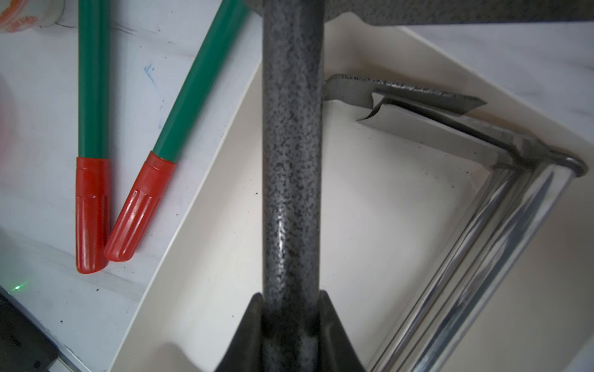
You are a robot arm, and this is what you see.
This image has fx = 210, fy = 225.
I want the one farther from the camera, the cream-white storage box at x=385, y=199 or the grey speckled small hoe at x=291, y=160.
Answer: the cream-white storage box
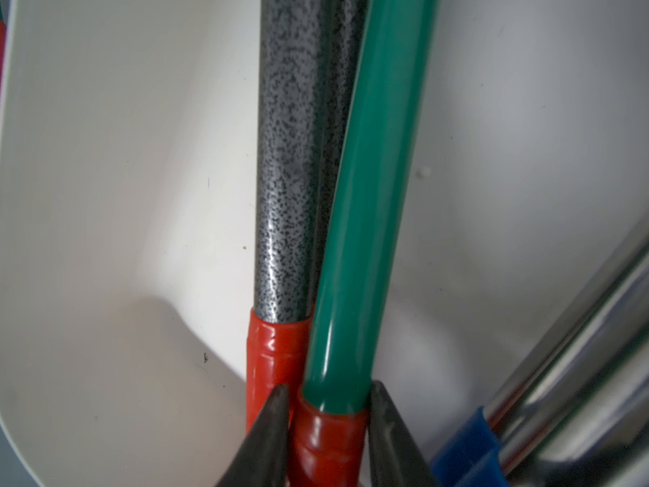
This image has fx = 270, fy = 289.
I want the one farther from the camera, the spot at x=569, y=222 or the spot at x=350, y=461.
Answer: the spot at x=569, y=222
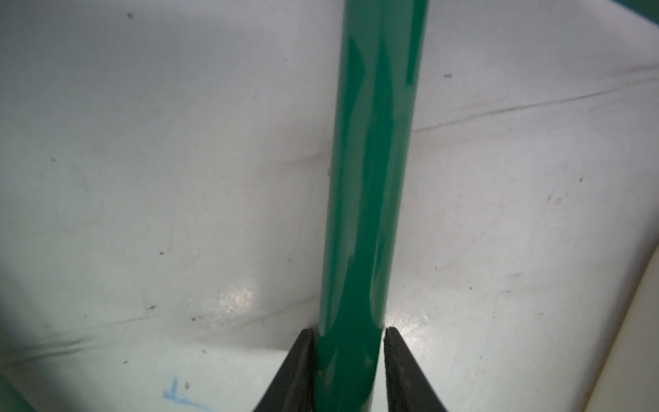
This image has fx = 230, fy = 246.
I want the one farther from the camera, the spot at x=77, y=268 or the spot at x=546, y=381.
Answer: the spot at x=546, y=381
